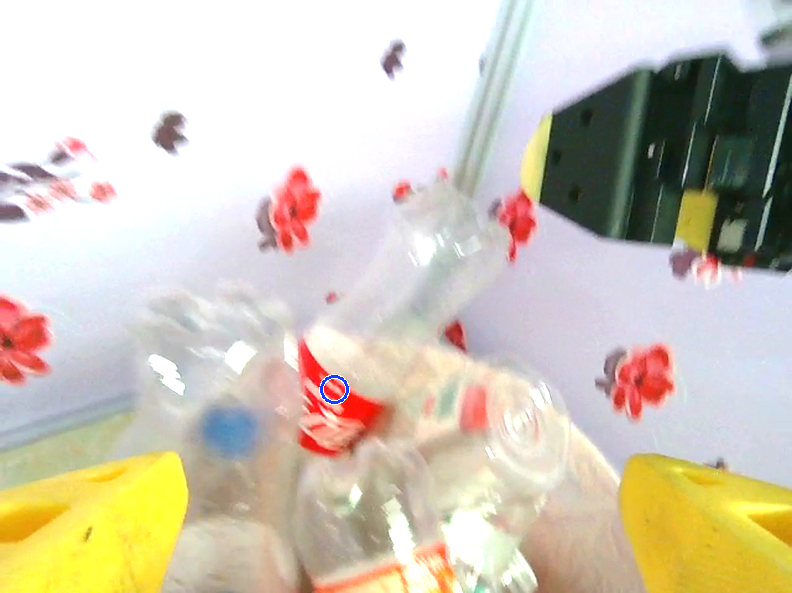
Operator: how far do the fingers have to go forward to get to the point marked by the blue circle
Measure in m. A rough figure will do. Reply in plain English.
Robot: 0.13 m.
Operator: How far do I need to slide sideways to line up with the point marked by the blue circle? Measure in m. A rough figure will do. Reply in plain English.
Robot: About 0.04 m to the left.
